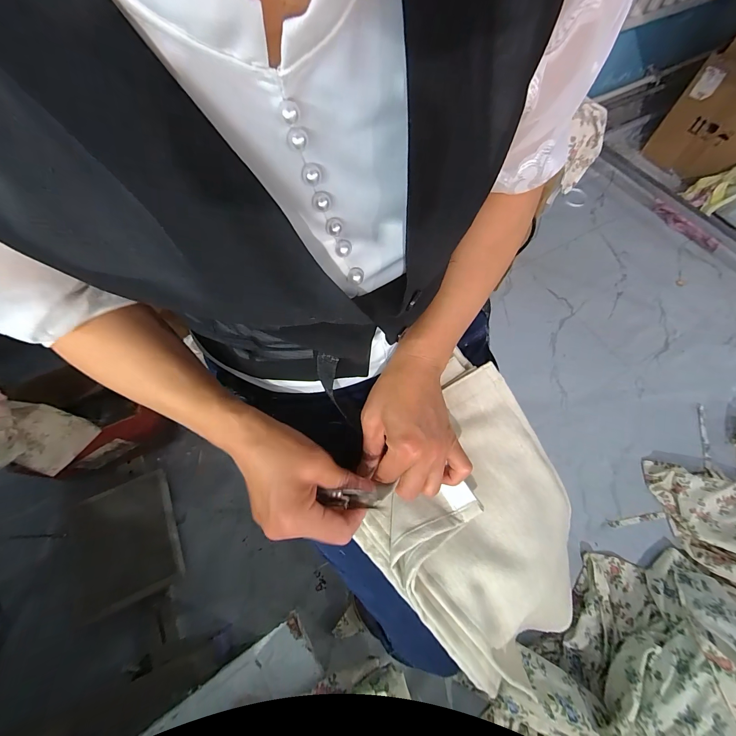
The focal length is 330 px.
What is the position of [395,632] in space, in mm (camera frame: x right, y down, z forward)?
(29, 276, 340)

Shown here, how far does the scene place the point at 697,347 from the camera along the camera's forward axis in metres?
0.918

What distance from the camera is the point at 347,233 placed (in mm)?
188

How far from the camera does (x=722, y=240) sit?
40.37 inches

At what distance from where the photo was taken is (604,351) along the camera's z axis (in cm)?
99.0

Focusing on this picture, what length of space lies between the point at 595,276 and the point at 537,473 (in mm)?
1027

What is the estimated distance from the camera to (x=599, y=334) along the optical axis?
102.0cm

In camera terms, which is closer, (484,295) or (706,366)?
(484,295)

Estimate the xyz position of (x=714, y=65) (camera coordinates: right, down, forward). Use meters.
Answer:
(1.110, -0.969, 1.043)

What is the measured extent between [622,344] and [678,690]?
2.600ft

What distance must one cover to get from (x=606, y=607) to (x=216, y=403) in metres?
0.887

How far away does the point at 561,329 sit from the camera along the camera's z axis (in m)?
1.002

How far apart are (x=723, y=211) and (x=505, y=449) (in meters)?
1.422

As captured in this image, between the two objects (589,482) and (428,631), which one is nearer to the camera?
(428,631)

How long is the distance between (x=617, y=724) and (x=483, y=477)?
59.6cm

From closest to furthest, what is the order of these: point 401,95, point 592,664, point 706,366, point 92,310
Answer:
point 401,95
point 92,310
point 592,664
point 706,366

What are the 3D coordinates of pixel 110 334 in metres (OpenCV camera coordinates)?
(-0.218, -0.028, 0.276)

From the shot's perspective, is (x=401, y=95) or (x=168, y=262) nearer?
(x=401, y=95)

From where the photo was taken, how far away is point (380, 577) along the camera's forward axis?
32.2 centimetres

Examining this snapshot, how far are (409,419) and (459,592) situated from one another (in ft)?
0.613

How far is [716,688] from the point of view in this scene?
55.9 cm

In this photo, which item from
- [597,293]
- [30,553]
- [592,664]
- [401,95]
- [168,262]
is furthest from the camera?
[597,293]

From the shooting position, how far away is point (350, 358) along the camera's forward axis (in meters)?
0.287
